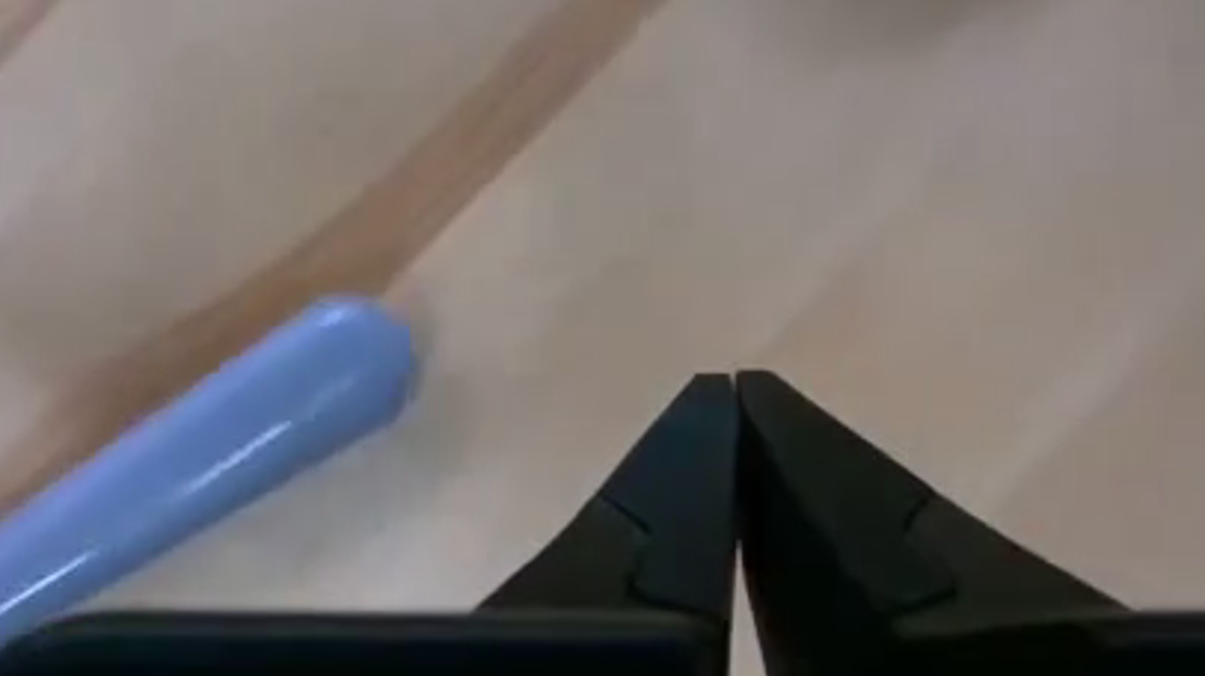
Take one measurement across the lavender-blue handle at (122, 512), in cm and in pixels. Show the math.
Physical span ≈ 1.4 cm
Edge pixels: (90, 462), (151, 557)
Apparent span = √((151 - 90)² + (557 - 462)²) = 113 px
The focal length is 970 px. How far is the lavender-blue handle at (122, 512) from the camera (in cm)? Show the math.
Distance = focal length × physical span / apparent span = 970 × 1.4 / 113 = 12.0 cm
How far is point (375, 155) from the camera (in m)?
0.12
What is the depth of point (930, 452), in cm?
13.5
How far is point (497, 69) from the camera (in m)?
0.12
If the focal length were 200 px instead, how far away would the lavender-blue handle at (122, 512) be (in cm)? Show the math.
Distance = focal length × physical span / apparent span = 200 × 1.4 / 113 = 2.5 cm
